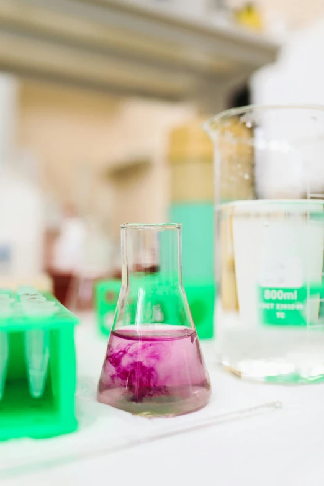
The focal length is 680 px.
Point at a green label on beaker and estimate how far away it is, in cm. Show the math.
Location: (283, 306)
Edges: (259, 305), (304, 307)
Apparent span = √((304 − 259)² + (307 − 305)²) = 45 px
True span ≈ 2.7 cm
Depth = focal length × true span ÷ apparent span = 680 × 2.7 ÷ 45 = 40.8 cm
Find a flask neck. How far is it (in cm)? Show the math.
Location: (151, 254)
Edges: (121, 246), (180, 262)
Apparent span = √((180 − 121)² + (262 − 246)²) = 61 px
True span ≈ 3.4 cm
Depth = focal length × true span ÷ apparent span = 680 × 3.4 ÷ 61 = 37.9 cm
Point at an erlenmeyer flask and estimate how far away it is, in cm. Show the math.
Location: (154, 330)
Edges: (150, 226), (156, 416)
Apparent span = √((156 − 150)² + (416 − 226)²) = 190 px
True span ≈ 10.1 cm
Depth = focal length × true span ÷ apparent span = 680 × 10.1 ÷ 190 = 36.1 cm
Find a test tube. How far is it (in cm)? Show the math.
Location: (36, 359)
Edges: (36, 397), (37, 329)
Apparent span = √((37 − 36)² + (397 − 329)²) = 68 px
True span ≈ 3.5 cm
Depth = focal length × true span ÷ apparent span = 680 × 3.5 ÷ 68 = 35.0 cm
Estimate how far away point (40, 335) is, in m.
0.34
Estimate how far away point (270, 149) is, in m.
0.45
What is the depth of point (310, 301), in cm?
40.0
